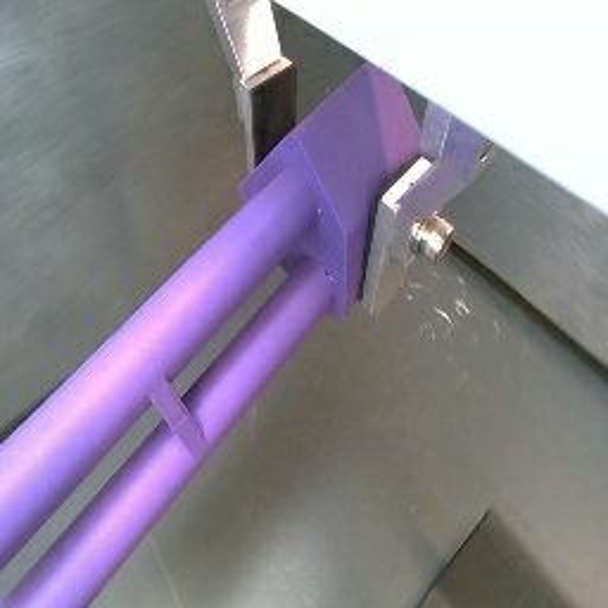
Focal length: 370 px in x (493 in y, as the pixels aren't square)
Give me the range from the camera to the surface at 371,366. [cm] Roughly 24.3 cm from the viewpoint.
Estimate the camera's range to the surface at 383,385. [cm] 23.7 cm.
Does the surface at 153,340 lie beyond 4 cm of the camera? yep
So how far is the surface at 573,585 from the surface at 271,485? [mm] I'd say 156 mm.
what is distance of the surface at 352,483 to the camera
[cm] I'd say 21.0 cm.
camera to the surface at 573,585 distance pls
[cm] Approximately 18.3 cm.
